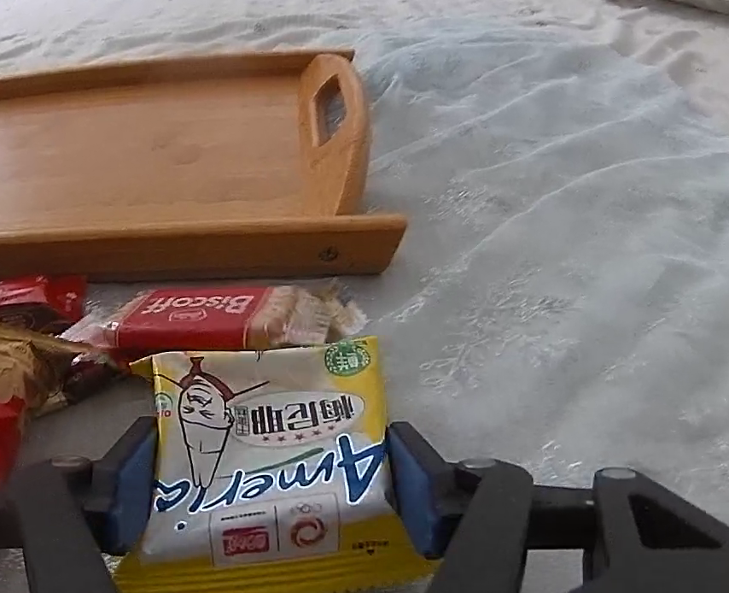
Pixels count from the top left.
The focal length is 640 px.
- Which is nearest the camera out of the spot at <496, 7> and the spot at <330, 114>?
- the spot at <330, 114>
- What's the range from the camera to the spot at <428, 135> (cm)?
- roughly 36.0 cm
- Please tell me the depth of the spot at <286, 90> as seen from the camera. Answer in cm.
- roughly 42.3 cm
